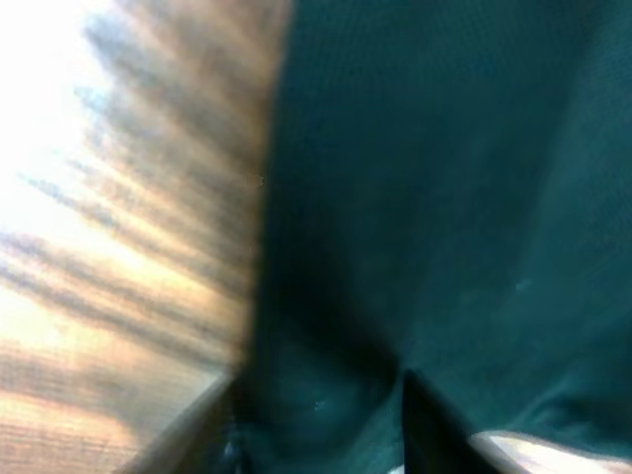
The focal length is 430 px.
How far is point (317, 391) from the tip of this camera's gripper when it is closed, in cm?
0.4

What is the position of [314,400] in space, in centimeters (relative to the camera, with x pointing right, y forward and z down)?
(0.0, 10.0, 3.8)

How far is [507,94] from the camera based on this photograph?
6.4 cm

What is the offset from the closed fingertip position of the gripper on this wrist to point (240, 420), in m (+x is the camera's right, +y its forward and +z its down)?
(-0.016, -0.016, 0.000)

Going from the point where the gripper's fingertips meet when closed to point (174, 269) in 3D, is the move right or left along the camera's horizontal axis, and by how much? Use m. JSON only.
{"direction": "left", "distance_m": 0.026}

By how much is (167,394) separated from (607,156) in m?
0.102

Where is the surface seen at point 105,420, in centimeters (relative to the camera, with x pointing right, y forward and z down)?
(-4.9, 10.0, 4.3)

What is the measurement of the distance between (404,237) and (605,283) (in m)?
0.054

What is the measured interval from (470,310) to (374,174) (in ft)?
0.143

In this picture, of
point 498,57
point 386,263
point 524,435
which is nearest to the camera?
point 498,57

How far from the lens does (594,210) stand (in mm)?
82

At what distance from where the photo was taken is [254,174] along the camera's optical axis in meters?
0.065

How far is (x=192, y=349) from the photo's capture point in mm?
89

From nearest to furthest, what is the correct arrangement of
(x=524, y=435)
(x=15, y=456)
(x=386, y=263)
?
(x=386, y=263)
(x=15, y=456)
(x=524, y=435)

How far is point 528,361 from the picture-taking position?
10.9 cm

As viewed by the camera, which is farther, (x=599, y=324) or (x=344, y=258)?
(x=599, y=324)

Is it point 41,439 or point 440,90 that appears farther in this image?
point 41,439

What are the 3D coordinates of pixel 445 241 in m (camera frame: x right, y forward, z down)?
(0.025, 0.080, 0.001)

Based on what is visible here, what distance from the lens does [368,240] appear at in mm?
76

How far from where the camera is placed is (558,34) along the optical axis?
0.059m

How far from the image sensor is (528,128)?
2.69 inches

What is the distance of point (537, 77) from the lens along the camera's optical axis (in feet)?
0.205

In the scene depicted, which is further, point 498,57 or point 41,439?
point 41,439

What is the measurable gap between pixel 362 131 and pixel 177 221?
3.2 centimetres

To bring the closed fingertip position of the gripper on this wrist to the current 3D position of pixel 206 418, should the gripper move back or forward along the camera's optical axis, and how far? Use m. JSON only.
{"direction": "back", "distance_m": 0.025}

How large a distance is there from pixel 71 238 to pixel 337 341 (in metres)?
0.053
